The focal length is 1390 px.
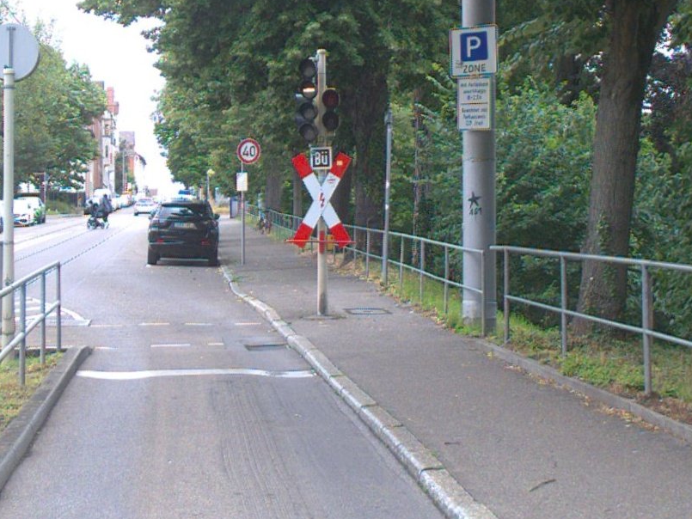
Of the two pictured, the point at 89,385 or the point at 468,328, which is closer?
the point at 89,385

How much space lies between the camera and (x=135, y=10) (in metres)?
30.0

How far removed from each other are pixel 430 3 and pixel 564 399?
1647 cm

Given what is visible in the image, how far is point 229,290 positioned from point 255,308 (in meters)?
4.42

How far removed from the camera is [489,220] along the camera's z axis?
71.6ft

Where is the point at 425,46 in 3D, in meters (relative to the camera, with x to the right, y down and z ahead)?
(1.47, -3.82, 26.27)

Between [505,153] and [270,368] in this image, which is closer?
[270,368]

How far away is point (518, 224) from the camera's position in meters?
21.7

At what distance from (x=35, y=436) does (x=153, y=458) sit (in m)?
0.88

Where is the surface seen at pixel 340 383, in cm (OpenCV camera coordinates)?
(-5, 102, 1208)

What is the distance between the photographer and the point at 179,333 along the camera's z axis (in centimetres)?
1807

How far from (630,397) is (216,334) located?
8.98 metres

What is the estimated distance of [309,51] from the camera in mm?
24820

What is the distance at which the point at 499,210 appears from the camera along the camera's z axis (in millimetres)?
21746

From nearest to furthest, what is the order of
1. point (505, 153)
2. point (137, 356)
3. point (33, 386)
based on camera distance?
point (33, 386) → point (137, 356) → point (505, 153)

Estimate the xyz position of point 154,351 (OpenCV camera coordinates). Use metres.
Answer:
(-2.20, 1.01, 15.88)

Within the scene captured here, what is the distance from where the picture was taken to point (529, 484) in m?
7.60

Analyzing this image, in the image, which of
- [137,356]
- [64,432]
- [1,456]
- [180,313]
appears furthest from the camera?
[180,313]

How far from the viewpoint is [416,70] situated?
84.8 feet

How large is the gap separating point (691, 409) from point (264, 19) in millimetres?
17099

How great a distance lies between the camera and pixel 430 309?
19634mm

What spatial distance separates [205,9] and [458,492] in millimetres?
20141

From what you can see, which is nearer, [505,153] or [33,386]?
[33,386]
